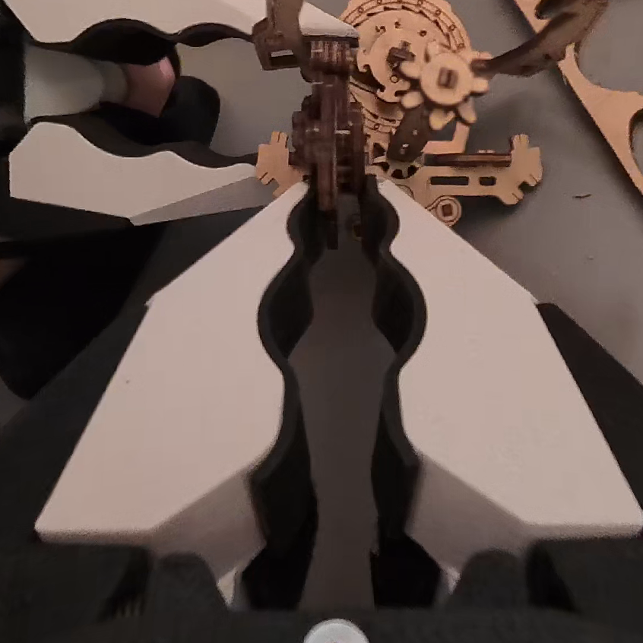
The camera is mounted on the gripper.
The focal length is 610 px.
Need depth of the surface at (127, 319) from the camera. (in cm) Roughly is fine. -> 9 cm or so.
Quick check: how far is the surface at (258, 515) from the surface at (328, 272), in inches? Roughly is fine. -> Looks like 5 in.
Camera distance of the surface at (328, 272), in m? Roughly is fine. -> It's roughly 0.20 m from the lens.
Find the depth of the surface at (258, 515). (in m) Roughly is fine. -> About 0.08 m from the camera.
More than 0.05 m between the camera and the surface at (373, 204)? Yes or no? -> Yes.
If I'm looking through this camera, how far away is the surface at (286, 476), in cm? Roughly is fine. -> Somewhere near 8 cm.
